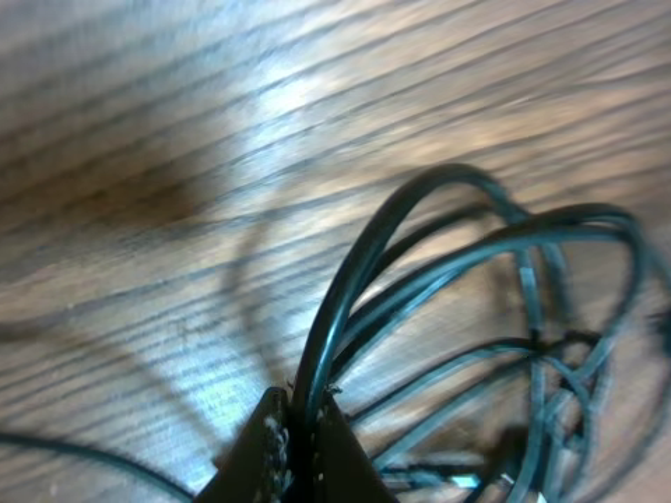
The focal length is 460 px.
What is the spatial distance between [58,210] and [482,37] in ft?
0.418

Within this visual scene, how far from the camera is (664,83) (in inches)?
6.54

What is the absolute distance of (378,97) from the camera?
0.426 ft

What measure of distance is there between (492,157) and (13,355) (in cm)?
15.2

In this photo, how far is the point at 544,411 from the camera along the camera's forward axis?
19.0cm

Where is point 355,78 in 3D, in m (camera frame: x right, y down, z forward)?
(0.005, -0.048, 0.126)

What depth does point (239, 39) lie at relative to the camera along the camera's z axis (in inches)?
4.43

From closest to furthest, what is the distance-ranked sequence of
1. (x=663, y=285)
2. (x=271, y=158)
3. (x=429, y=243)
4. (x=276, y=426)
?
1. (x=276, y=426)
2. (x=271, y=158)
3. (x=429, y=243)
4. (x=663, y=285)

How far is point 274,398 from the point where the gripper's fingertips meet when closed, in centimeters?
1.2

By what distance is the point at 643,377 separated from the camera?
0.698 feet

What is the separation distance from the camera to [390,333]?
6.15 inches

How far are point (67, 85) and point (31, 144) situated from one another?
1.6cm

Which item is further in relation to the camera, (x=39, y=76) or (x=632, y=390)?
(x=632, y=390)

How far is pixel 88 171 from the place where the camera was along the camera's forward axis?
0.356 feet

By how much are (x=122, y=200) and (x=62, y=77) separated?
0.103 feet

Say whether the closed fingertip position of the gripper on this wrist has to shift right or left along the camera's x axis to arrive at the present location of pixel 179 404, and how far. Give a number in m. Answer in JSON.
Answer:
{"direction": "left", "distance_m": 0.040}

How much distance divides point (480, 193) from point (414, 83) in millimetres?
43

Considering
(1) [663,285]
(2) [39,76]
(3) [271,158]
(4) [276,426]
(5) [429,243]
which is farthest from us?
(1) [663,285]

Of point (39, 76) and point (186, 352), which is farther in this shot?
point (186, 352)

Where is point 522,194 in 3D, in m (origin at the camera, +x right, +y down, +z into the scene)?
(0.063, -0.019, 0.158)

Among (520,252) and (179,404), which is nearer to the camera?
(179,404)

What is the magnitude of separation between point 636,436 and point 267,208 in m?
0.215

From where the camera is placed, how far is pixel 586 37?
14.9 centimetres

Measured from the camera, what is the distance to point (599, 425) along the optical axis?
0.694 ft

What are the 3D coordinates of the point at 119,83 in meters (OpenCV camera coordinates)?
(-0.052, -0.041, 0.106)

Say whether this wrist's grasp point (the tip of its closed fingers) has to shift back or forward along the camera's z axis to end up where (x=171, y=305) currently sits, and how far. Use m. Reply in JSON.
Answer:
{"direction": "forward", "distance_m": 0.031}

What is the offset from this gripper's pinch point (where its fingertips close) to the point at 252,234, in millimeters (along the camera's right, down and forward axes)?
(-17, -39, 33)
